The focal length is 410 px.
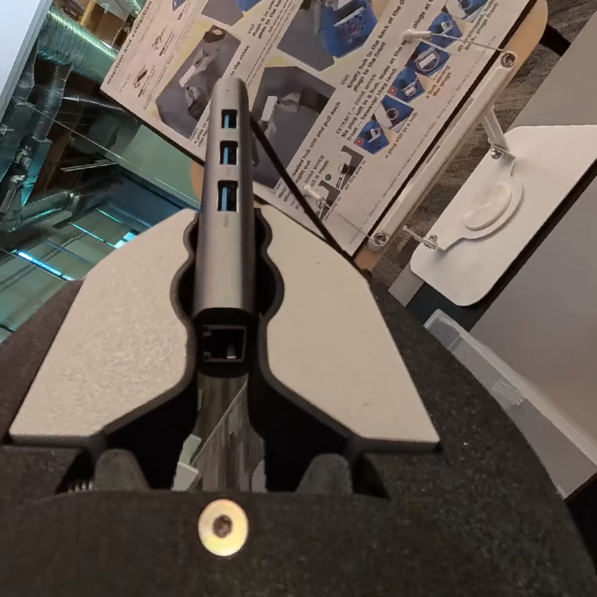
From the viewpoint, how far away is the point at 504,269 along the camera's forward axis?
47.0 cm

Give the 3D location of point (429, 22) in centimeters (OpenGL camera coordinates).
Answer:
(12.3, 26.8, -38.6)

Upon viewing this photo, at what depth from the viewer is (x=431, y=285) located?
559 mm

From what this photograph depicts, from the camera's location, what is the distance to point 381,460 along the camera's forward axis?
6.8 cm

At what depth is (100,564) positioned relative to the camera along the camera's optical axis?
0.05 m

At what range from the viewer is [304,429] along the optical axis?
0.07m

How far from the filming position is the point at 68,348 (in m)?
0.07

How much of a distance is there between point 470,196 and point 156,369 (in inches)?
22.66

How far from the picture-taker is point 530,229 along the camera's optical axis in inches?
18.26

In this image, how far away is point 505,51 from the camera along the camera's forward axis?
38.6 centimetres

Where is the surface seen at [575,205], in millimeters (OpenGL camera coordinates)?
(258, 96, -436)

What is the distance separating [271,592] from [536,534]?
0.04 meters

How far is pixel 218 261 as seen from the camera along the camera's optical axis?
0.294 feet

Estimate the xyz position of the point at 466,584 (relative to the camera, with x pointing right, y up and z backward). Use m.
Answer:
(0.017, -0.030, -0.054)
